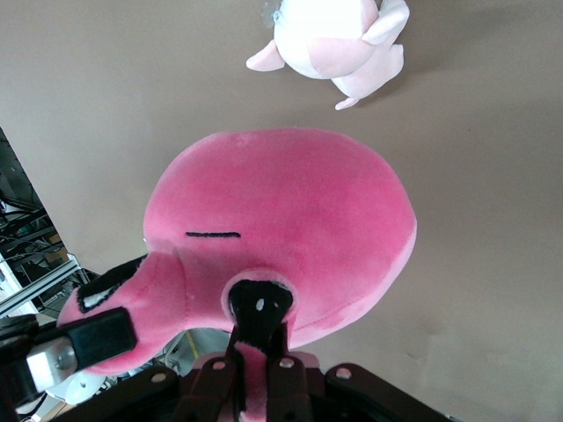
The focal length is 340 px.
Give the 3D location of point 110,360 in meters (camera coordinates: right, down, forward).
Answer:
(-0.083, 0.071, 0.161)

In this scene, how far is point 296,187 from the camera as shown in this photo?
168mm

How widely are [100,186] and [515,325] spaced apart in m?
1.04

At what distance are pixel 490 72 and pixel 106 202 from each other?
100.0 centimetres

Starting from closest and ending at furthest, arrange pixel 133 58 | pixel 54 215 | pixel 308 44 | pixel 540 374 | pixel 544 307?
1. pixel 308 44
2. pixel 544 307
3. pixel 540 374
4. pixel 133 58
5. pixel 54 215

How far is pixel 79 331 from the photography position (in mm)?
156

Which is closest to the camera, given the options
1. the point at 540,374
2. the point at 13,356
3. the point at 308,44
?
the point at 13,356

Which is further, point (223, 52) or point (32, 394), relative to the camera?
point (223, 52)

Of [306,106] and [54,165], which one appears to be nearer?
[306,106]

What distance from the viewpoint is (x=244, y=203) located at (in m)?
0.17

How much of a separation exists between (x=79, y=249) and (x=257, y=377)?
1.43 m

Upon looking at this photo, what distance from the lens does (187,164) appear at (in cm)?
18.2

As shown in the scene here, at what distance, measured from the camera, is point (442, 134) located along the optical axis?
456 millimetres

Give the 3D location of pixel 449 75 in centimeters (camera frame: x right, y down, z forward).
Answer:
(20.6, -17.0, 41.8)

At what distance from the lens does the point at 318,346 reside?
83.3 cm

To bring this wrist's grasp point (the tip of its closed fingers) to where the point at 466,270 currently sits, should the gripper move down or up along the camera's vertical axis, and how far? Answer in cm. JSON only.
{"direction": "down", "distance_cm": 3.2}

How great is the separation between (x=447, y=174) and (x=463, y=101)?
102 mm

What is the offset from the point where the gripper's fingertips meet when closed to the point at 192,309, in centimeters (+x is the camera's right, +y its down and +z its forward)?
(-3.6, -1.0, 1.0)

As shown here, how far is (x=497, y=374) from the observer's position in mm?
602

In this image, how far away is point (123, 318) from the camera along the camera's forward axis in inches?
6.32

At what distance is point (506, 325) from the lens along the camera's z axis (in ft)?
1.79

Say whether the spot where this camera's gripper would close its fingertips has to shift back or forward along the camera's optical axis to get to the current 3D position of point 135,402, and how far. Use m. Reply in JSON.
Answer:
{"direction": "back", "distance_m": 0.067}

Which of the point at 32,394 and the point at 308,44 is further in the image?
the point at 308,44

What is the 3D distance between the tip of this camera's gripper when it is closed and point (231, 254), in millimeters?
42

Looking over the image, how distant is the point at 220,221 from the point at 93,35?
2.439ft

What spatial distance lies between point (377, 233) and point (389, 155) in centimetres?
36.5

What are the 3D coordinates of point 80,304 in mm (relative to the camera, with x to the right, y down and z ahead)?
(-99, 45, 164)
